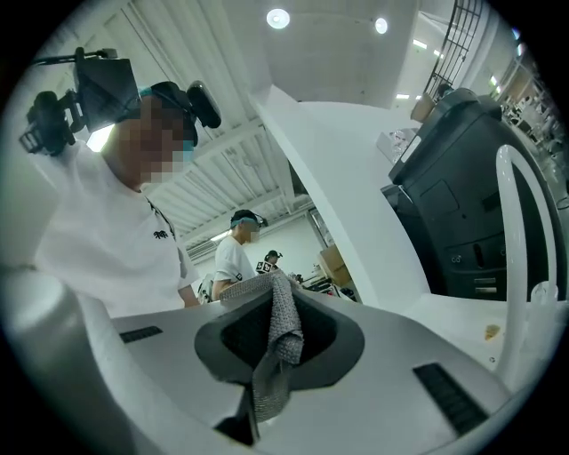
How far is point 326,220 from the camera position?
657mm

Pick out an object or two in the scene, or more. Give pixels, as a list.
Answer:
- cloth [277, 343]

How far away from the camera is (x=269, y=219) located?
3.758 metres

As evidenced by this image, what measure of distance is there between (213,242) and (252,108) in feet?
10.694

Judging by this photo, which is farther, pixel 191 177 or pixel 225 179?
pixel 225 179

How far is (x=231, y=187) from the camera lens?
2436mm

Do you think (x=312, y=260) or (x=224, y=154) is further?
(x=312, y=260)

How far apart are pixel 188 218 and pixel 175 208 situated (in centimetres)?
46.8

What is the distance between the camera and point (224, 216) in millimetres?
3092

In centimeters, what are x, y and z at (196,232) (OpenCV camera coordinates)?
(-226.9, 20.9, 311.2)

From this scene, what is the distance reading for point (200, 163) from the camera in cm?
151.1

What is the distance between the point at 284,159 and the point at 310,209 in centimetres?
105.9

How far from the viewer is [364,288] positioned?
0.486 meters

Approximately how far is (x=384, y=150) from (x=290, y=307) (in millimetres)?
2283

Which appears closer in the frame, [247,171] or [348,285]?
[348,285]

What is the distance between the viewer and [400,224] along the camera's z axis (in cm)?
44.5

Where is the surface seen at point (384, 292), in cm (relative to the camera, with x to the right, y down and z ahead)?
(36.3, 24.8, 38.9)

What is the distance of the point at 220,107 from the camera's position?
1.122 meters
